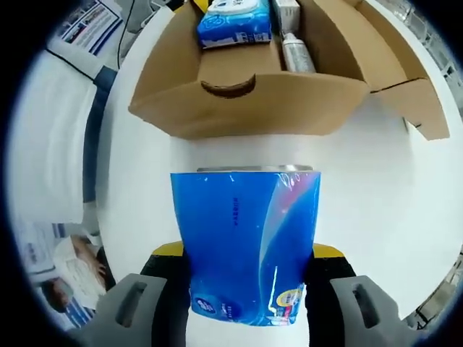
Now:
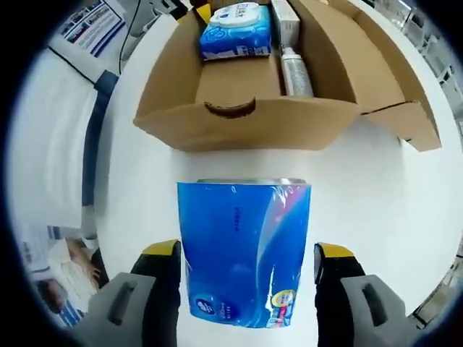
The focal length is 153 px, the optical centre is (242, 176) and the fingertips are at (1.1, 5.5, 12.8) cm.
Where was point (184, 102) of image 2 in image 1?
[179, 84]
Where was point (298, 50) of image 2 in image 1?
[299, 36]
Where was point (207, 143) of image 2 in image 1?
[207, 129]
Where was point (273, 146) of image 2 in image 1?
[276, 131]
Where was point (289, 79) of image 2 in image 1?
[291, 63]
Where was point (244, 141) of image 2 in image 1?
[245, 125]
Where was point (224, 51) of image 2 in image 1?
[223, 39]
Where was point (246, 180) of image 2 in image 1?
[249, 167]
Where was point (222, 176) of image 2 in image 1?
[224, 164]
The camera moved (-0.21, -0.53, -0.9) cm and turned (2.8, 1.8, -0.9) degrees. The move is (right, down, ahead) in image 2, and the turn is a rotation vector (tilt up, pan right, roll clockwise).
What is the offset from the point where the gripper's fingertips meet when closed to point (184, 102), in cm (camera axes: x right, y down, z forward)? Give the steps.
In image 1: (179, 84)
Lens distortion: noticeable, but triangulation still works here
Corrected for the turn = (179, 84) rotated by (-2.8, -1.8, 0.9) degrees = (177, 92)
Shift in y = 92 − 102 = -10 px
Pixels from centre = 92 − 176 = -84 px
Depth = (focal length × move down − pixels from centre × move ahead) ÷ shift = (153 × (-0.53) − (-84) × (-0.9)) ÷ (-10) = (-81.09 − 75.6) ÷ (-10) = -156.69 ÷ (-10) = 15.7 cm
Right of the camera ≈ -6.9 cm
Down from the camera ≈ -8.8 cm
Offset = (right, down, depth) − fingertips = (-6.9, -8.8, 15.7) − (1.1, 5.5, 12.8) = (-8.0, -14.3, 2.9) cm
Would closing now pinch that exact spot? no
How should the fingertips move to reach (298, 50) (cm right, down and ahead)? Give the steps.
In image 1: (299, 36)
Lens distortion: too large to triangulate
Depth by eye ≈ 14.3 cm
Right of the camera ≈ 7.5 cm
Down from the camera ≈ -16.9 cm
Offset = (right, down, depth) − fingertips = (7.5, -16.9, 14.3) − (1.1, 5.5, 12.8) = (6.4, -22.4, 1.5) cm
Would closing now pinch that exact spot? no
